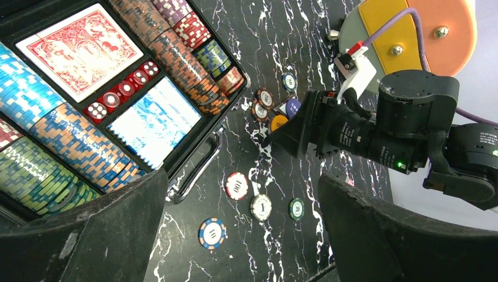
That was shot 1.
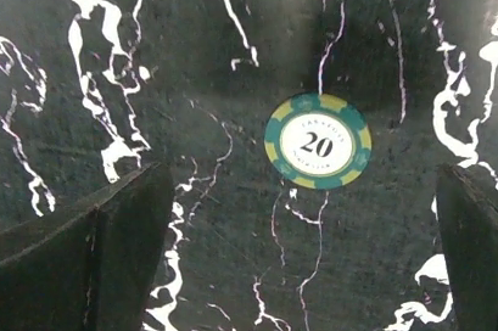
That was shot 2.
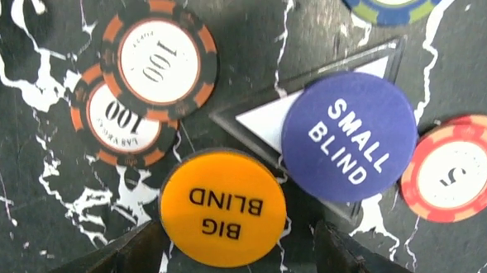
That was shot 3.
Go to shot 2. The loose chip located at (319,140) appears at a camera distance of 0.195 m.
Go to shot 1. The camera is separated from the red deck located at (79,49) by 0.244 m.
